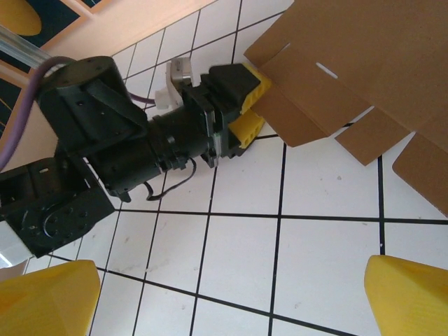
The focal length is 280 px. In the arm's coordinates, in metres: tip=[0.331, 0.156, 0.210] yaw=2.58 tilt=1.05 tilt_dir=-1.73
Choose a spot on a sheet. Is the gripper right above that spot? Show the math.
Sheet: pixel (371, 56)
Going straight down, the gripper lands at: (357, 291)
Error right in the picture ≈ 0.068 m
Error up in the picture ≈ 0.236 m
Picture right, in the arm's axes = (cos(yaw), sin(yaw)) = (cos(2.58), sin(2.58)) = (-0.846, 0.533)
Picture up, in the arm's axes = (-sin(yaw), cos(yaw)) = (-0.533, -0.846)
Move = error right × picture right + error up × picture up = 0.068 × (-0.846, 0.533) + 0.236 × (-0.533, -0.846) = (-0.183, -0.163) m
Goal = tip + move = (0.331, 0.156) + (-0.183, -0.163) = (0.148, -0.007) m
Length of the move = √((-0.183)² + (-0.163)²) = 0.245 m
Lined up (within 0.02 m)? 0.245 ≥ 0.02, so no
